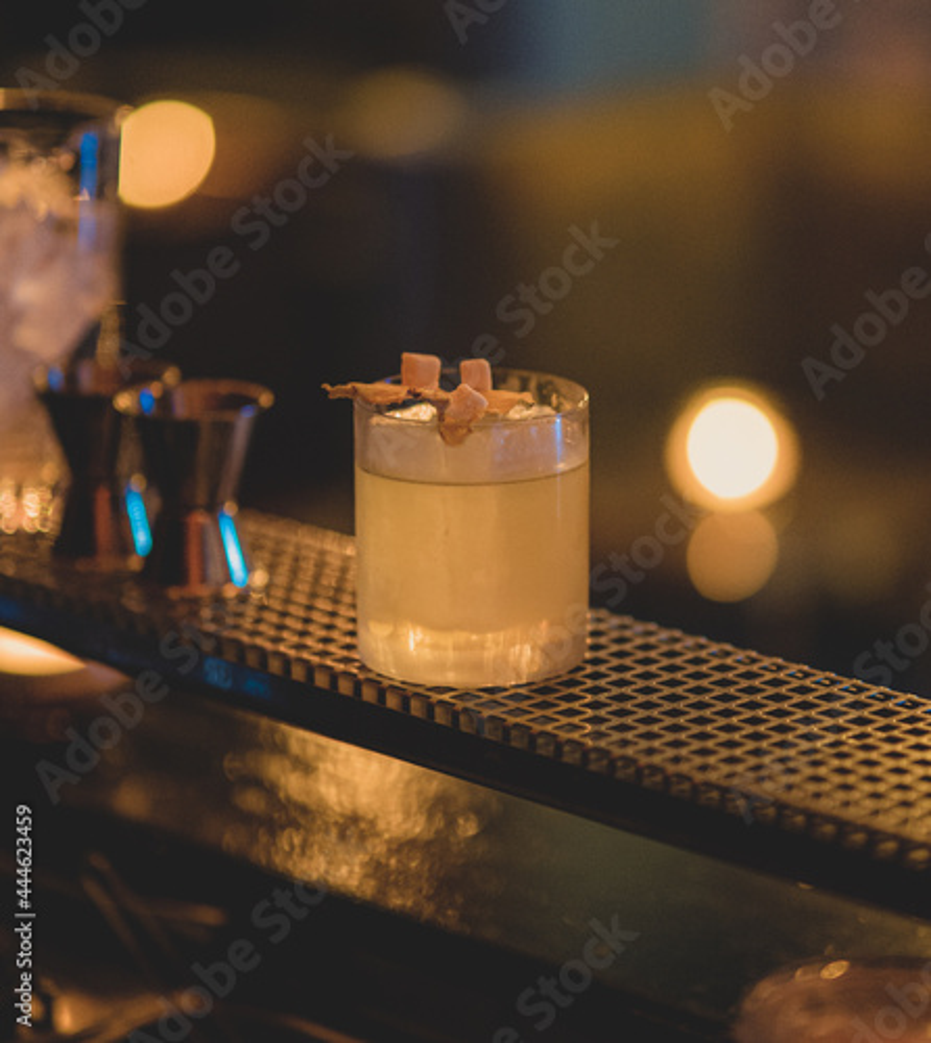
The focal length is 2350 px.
the metal jigger at (x=197, y=478) major axis length (inches):
3.1
the candied garnish chip at (x=435, y=395) tip-to-tip length (inches):
2.7
the glass with ice at (x=472, y=537) real width (inches):
3.0
